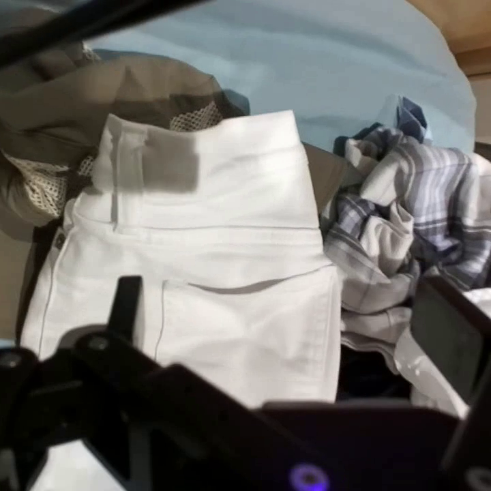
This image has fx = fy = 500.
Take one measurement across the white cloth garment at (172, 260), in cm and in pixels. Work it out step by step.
Actual size: about 19.4 cm
Opposite edges: (43, 264), (326, 257)
Size in pixels = sqrt((326 - 43)^2 + (264 - 257)^2) = 283 px
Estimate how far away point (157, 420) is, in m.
0.088
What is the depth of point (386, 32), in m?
0.458
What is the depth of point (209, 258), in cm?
32.4
